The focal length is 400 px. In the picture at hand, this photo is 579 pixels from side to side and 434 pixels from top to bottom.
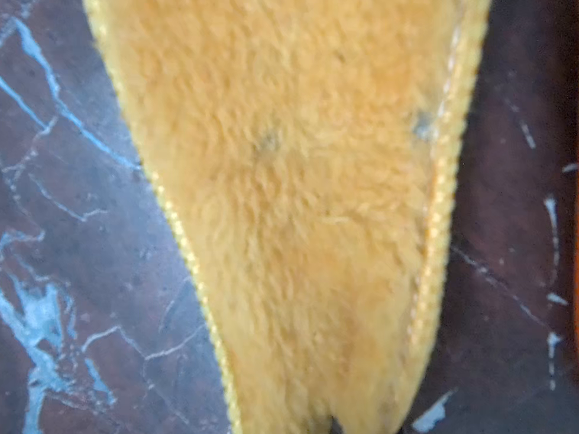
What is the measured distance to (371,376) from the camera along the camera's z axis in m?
0.081

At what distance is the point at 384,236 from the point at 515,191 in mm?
31

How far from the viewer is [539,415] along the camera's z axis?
88 millimetres

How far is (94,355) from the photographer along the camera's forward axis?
11.1 cm

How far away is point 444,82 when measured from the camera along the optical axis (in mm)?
69

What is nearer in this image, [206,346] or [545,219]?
[545,219]

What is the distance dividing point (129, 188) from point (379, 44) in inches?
2.52

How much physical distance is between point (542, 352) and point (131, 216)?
100mm

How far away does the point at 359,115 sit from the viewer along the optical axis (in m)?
0.074

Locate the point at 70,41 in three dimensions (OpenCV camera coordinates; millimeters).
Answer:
(-46, -36, 96)

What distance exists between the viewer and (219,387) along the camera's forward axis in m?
0.105

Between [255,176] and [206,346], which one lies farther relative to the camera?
[206,346]

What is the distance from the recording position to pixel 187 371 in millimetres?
106

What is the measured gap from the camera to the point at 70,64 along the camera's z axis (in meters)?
0.097

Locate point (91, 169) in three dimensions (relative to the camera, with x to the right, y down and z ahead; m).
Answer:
(-0.044, -0.010, 0.101)

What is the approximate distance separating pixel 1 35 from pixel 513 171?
4.53 inches

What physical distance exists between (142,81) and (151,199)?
0.026 meters

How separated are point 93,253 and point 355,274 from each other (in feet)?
0.209

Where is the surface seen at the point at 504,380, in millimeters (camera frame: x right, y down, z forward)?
(51, 36, 88)

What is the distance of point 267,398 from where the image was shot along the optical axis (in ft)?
0.299
